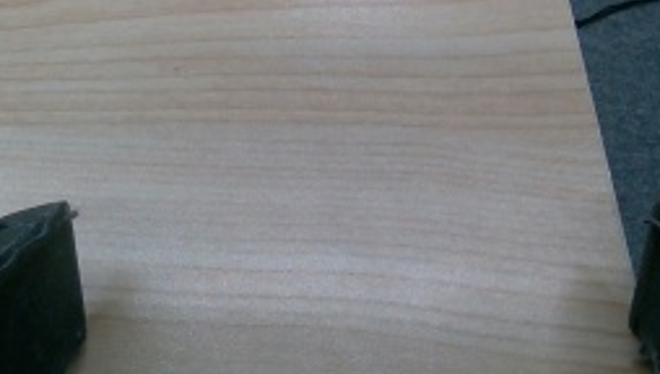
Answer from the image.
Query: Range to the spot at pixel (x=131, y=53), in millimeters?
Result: 122
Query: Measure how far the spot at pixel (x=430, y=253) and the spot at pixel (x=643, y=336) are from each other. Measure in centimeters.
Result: 3.6
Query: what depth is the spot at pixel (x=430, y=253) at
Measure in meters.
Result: 0.104
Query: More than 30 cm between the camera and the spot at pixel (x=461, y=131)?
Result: No
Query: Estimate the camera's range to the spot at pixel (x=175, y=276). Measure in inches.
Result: 4.0
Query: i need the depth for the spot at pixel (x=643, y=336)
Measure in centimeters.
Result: 9.3
